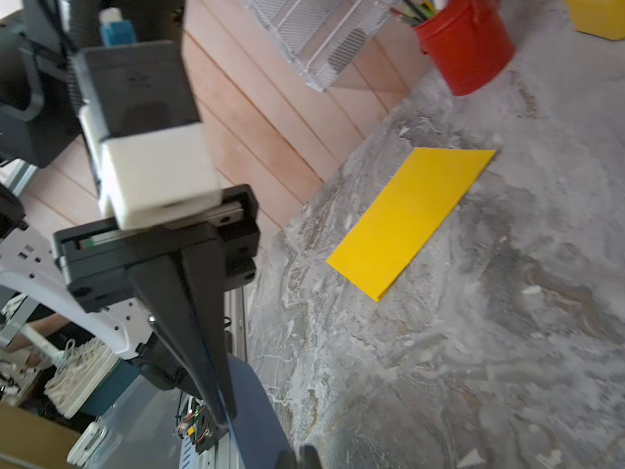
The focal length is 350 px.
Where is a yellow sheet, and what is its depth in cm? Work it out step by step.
Position in the image: (412, 206)
Edges: (352, 282), (456, 150)
Apparent span = sqrt((456 - 352)**2 + (282 - 150)**2) = 168 px
True span ~ 20.8 cm
Depth = focal length * true span / apparent span = 350 * 20.8 / 168 = 43.3 cm
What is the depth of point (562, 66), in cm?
40.5
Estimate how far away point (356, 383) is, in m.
0.356
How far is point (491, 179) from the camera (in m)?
0.383
